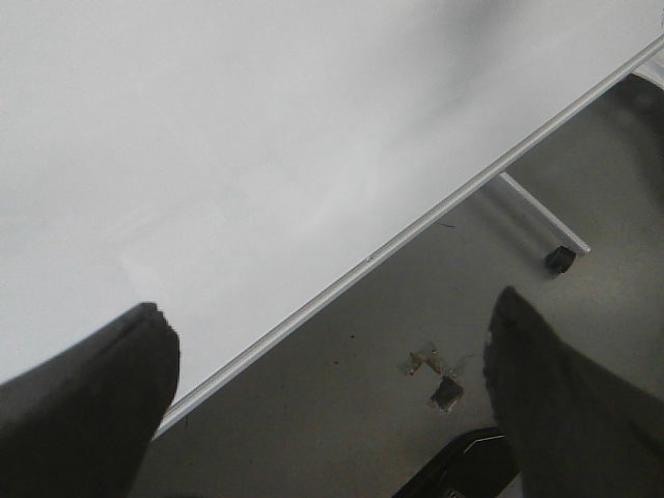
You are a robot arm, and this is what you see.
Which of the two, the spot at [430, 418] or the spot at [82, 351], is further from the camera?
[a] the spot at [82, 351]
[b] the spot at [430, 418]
[b]

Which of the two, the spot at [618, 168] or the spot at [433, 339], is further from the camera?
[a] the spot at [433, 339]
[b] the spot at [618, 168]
[b]

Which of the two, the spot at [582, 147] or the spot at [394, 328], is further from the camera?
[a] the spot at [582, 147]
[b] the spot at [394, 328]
[a]

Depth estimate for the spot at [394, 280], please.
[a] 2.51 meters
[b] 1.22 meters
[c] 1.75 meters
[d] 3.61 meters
[b]

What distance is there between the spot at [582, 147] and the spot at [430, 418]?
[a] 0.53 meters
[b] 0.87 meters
[b]

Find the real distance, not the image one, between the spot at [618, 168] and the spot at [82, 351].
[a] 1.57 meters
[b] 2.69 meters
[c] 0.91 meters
[a]

